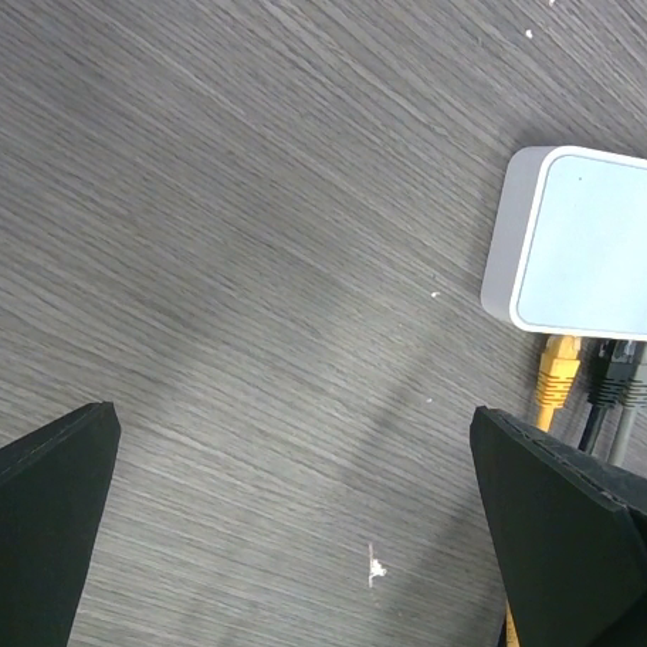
After going 0.14 m forward, am I still short of the yellow plug @ (561, 355)?
A. Yes B. No
=> B. No
how far left-right is the yellow plug @ (561, 355) relative to the hand
A. left: 0.11 m B. right: 0.11 m
=> B. right: 0.11 m
